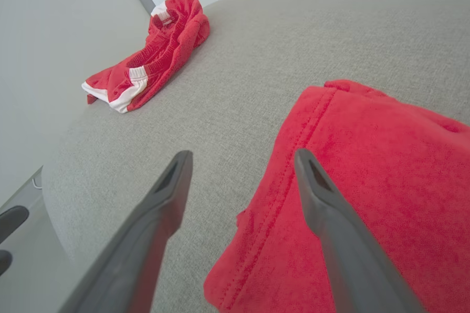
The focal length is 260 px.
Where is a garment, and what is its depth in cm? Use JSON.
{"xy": [126, 84], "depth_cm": 31.2}
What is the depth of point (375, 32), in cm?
23.1
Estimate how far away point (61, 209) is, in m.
0.29
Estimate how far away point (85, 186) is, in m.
0.28
